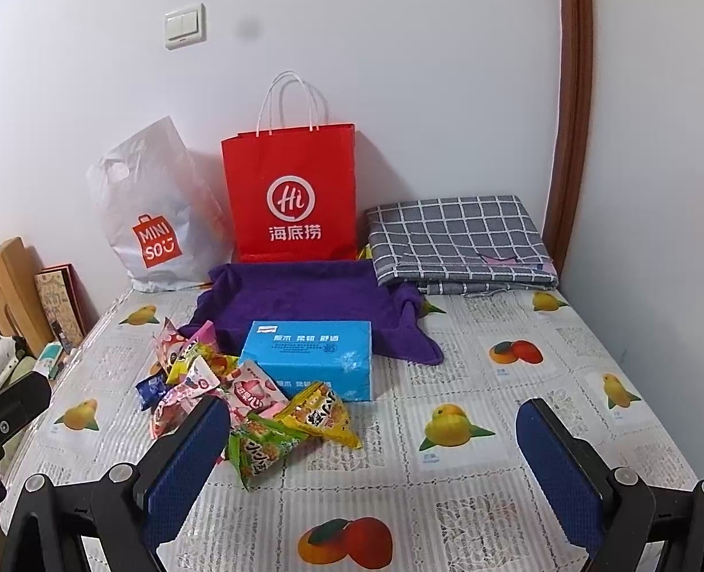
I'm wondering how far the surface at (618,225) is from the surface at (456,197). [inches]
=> 13.8 inches.
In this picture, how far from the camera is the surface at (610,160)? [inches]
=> 20.8 inches.
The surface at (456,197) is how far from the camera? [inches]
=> 28.1 inches.
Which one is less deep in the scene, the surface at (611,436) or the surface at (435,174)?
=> The surface at (611,436).
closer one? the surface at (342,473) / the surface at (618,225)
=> The surface at (342,473).
